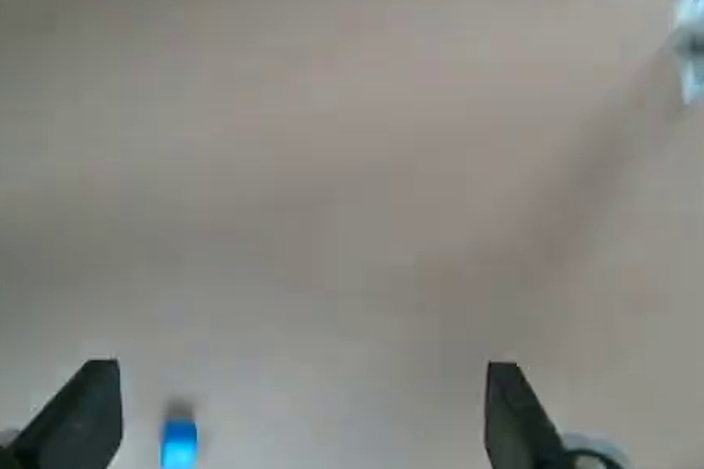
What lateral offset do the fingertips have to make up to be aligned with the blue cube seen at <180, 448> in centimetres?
left by 9.5cm
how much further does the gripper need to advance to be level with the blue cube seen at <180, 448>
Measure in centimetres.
20.9cm
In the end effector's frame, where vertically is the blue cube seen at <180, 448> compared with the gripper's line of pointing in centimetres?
down by 15.1cm
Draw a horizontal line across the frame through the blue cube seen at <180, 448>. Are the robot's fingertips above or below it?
above
